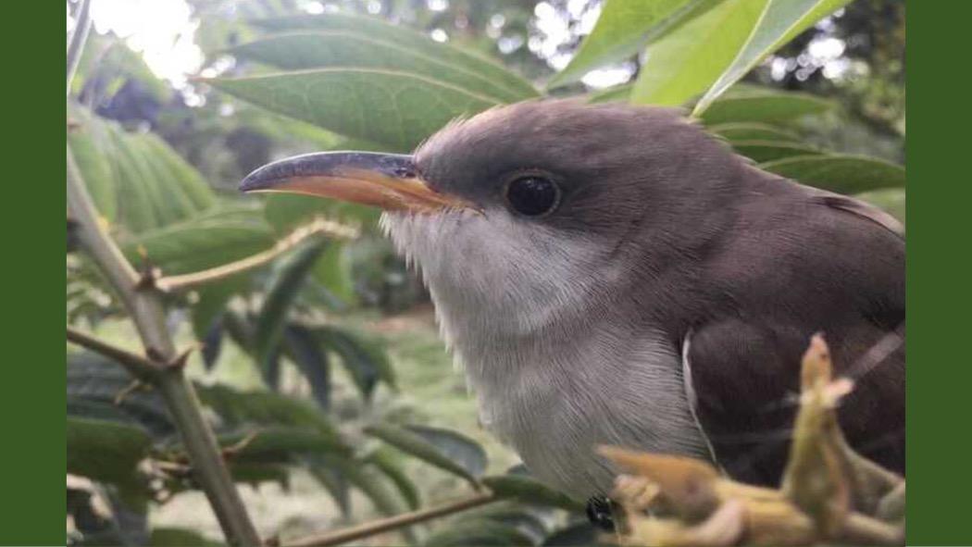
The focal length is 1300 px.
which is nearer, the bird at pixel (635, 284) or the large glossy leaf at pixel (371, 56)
It looks like the bird is nearer.

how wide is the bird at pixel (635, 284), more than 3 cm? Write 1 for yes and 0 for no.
1

